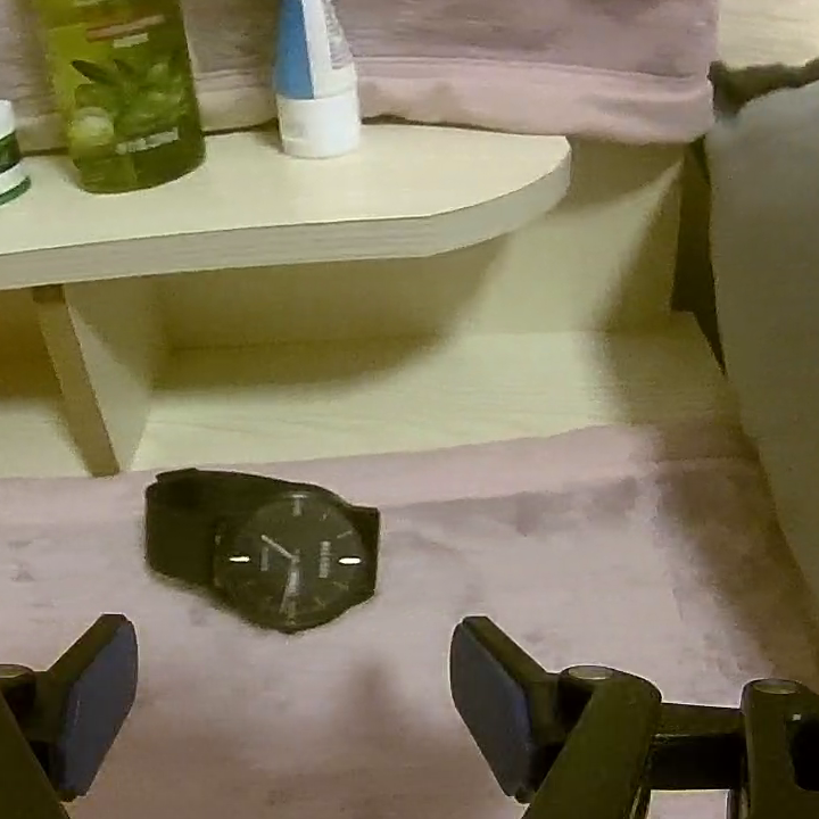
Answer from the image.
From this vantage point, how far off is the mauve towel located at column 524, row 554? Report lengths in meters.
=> 0.25
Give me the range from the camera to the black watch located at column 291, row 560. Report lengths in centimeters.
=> 23
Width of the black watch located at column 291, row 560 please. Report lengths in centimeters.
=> 4
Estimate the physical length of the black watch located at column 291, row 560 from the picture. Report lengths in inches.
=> 3
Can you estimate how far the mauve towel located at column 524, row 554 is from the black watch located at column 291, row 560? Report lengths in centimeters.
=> 7
